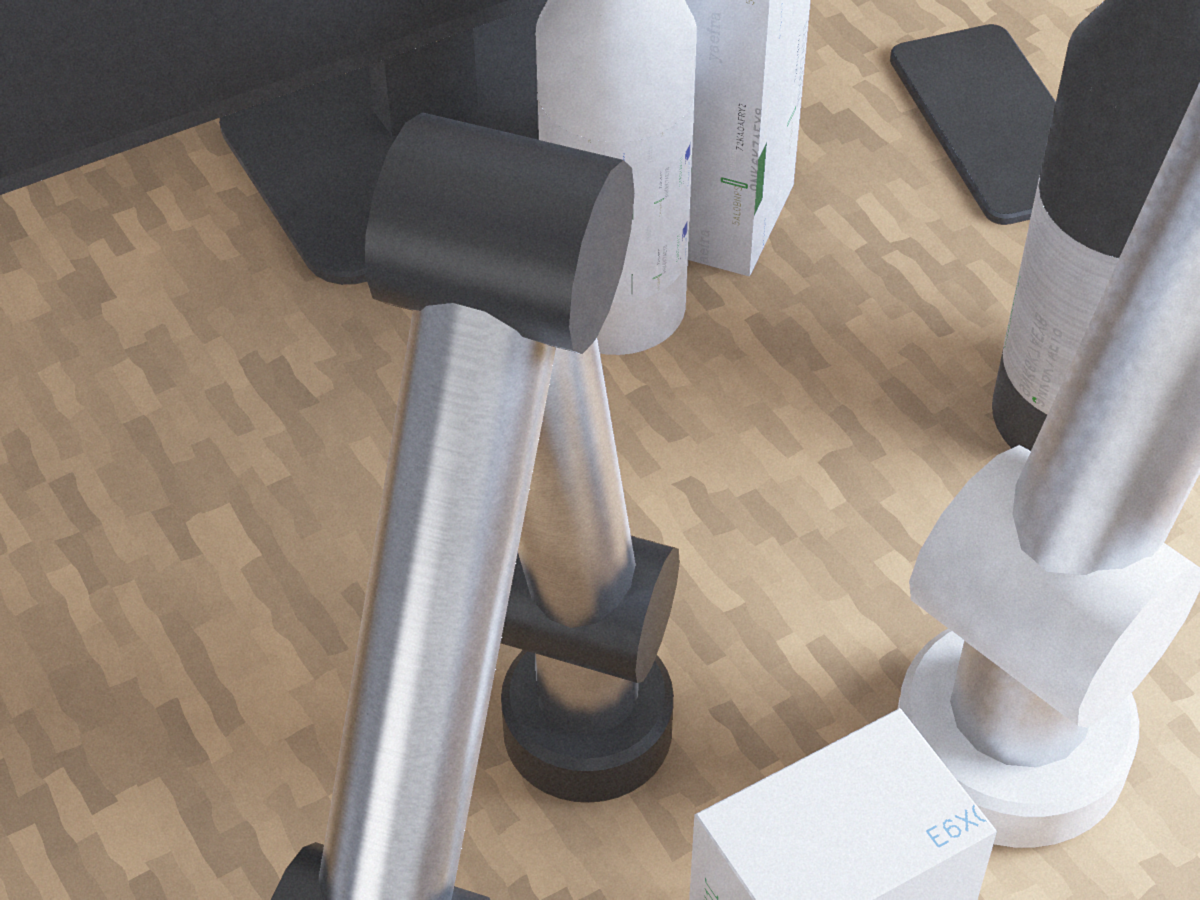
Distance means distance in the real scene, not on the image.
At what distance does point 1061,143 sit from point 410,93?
16.24 inches

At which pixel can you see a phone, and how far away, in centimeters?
(982, 113), 122.5 centimeters

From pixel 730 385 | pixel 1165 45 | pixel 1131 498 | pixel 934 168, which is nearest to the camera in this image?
pixel 1131 498

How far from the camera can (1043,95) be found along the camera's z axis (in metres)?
1.234

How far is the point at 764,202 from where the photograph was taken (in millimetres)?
1133

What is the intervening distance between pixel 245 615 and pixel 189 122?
27.7 cm

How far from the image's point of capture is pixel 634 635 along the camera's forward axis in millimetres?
852

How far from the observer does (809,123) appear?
123.2 centimetres

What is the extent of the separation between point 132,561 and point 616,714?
26.6 centimetres

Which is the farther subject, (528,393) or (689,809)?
(689,809)

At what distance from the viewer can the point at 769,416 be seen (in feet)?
3.574

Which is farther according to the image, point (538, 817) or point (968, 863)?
point (538, 817)

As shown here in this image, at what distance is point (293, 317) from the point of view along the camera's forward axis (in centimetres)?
113.5

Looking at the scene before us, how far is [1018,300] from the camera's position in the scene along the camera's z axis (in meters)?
1.021

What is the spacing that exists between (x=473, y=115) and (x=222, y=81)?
16.9 centimetres

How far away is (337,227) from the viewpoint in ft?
3.820

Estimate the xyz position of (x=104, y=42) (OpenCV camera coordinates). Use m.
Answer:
(-0.247, -0.203, 1.054)

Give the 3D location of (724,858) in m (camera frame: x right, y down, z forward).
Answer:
(0.044, 0.145, 0.754)
